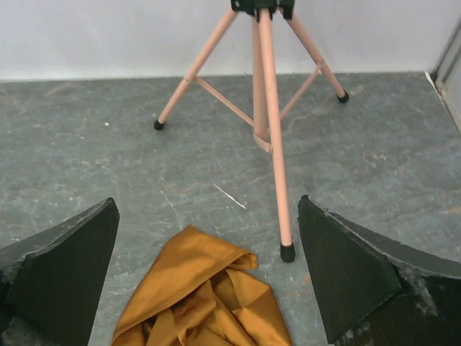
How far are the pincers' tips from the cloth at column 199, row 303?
About 27.2 centimetres from the cloth.

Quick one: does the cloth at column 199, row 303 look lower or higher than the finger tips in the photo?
The cloth at column 199, row 303 is lower in the photo.

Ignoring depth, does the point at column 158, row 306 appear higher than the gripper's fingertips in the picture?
No.

